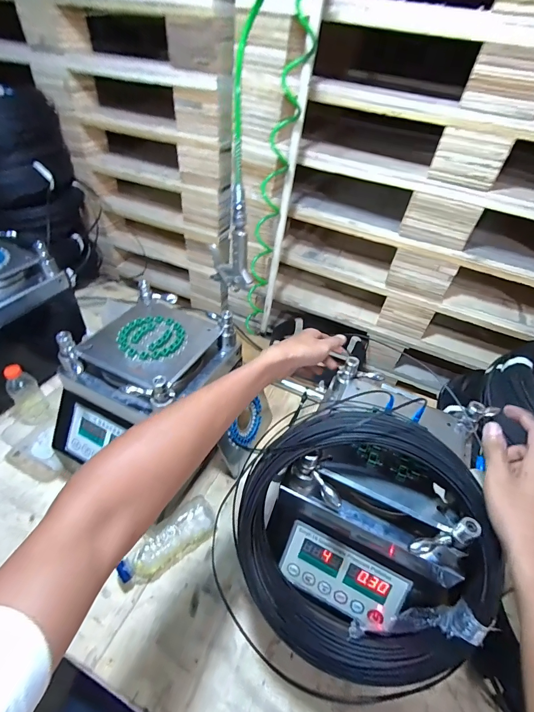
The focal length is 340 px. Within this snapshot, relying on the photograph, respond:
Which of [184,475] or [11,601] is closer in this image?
[11,601]

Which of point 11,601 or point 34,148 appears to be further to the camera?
point 34,148

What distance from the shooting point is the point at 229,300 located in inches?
44.50

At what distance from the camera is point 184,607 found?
0.525 m

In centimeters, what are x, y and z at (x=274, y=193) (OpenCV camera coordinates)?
(1.8, -40.1, 84.3)

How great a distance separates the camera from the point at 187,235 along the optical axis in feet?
3.473

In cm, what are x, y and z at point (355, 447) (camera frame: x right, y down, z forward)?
(11.2, 11.5, 43.1)

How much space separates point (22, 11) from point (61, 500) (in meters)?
1.254

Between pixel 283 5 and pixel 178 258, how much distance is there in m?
0.724

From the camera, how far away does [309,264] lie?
0.908m

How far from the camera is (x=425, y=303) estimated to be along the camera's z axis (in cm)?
83.4

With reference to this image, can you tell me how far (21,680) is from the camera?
171 mm

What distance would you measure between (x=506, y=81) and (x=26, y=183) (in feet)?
3.479

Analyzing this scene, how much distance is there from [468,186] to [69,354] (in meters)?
0.775

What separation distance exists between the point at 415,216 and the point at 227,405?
634mm

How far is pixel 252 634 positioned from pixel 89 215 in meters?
1.216

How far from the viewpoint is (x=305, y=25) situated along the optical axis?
0.586 m

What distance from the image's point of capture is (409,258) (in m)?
0.792

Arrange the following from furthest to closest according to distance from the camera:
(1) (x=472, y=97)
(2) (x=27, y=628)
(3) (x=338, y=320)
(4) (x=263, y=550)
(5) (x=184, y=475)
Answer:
(3) (x=338, y=320) > (1) (x=472, y=97) > (4) (x=263, y=550) > (5) (x=184, y=475) > (2) (x=27, y=628)

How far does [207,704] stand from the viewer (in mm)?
448

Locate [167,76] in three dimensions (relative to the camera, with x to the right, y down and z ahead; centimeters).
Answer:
(-23.5, -66.2, 80.9)

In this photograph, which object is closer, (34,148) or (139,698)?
(139,698)

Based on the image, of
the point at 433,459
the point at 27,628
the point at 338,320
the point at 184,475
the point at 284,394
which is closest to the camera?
the point at 27,628
